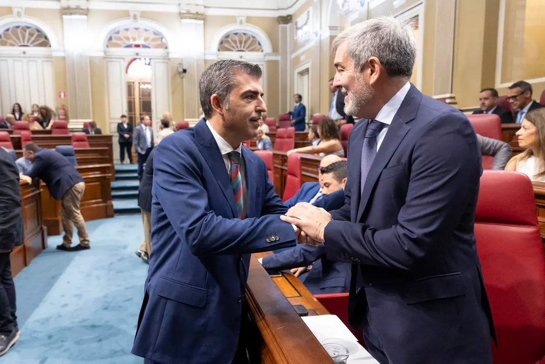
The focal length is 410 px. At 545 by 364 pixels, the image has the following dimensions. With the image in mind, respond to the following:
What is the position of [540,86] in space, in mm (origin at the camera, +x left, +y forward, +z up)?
(-3102, 4754, 1106)

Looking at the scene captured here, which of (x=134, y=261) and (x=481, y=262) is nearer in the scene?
(x=481, y=262)

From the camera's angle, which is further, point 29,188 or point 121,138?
point 121,138

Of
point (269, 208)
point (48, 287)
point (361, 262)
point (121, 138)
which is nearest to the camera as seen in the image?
point (361, 262)

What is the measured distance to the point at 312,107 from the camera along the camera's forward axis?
10.6m

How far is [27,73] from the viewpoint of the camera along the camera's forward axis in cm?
1113

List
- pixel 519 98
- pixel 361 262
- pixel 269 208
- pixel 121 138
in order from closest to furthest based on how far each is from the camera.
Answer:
1. pixel 361 262
2. pixel 269 208
3. pixel 519 98
4. pixel 121 138

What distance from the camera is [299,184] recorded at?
422 cm

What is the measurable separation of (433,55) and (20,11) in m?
10.3

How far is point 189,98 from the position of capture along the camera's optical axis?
11.8 m

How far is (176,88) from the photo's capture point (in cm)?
1178

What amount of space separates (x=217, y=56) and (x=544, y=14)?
8489 mm

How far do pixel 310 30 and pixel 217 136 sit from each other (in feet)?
32.2

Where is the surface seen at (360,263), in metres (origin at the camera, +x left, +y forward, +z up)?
(-0.22, 1.03, -0.21)

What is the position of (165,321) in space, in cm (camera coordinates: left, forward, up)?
(29, 110, -37)

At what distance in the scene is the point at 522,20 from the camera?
4.96 m

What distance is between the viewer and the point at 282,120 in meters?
10.6

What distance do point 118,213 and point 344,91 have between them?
252 inches

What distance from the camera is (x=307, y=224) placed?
112cm

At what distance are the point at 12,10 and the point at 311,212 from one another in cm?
1254

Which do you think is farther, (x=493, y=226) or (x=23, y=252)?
(x=23, y=252)

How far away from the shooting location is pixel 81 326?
115 inches

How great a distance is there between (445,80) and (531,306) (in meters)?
4.86
